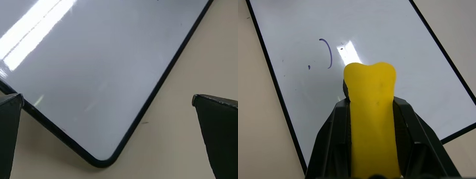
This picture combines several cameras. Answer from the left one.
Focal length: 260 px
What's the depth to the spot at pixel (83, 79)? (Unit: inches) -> 6.9 in
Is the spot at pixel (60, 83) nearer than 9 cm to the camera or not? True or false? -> false
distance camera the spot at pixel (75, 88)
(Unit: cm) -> 17.2 cm
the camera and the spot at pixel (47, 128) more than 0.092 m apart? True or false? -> true
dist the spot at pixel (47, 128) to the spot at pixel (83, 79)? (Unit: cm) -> 4.1 cm
